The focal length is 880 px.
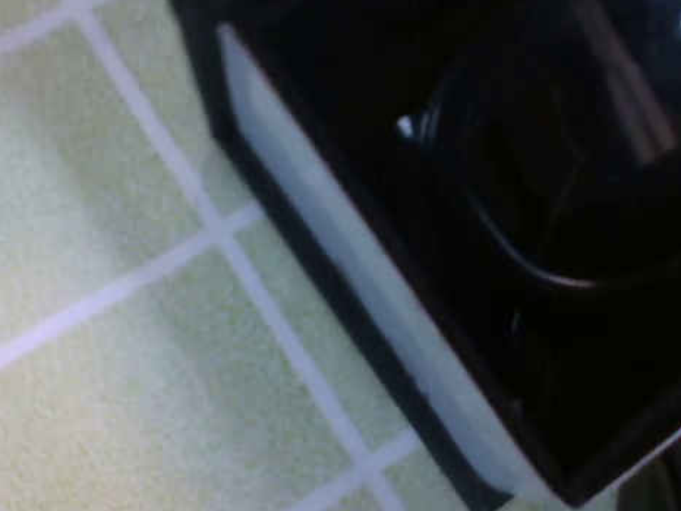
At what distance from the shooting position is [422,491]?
0.406 feet

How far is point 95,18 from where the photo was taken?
13.9 cm

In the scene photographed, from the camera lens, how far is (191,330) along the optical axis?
0.422 feet

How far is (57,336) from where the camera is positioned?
12.8 cm

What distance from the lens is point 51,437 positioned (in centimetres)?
12.5

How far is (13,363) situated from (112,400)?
1.5 centimetres

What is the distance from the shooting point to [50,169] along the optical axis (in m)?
0.134

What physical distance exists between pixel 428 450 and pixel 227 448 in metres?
0.029

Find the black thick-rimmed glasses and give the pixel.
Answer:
[582, 147]

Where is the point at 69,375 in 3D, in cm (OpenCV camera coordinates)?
(-3.9, 1.7, 12.7)

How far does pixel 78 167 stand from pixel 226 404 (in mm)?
42

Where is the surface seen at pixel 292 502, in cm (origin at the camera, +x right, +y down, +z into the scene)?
(-0.7, 3.5, 12.3)

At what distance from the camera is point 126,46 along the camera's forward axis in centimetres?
13.8

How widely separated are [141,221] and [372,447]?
0.048 metres

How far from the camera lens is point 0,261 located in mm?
131
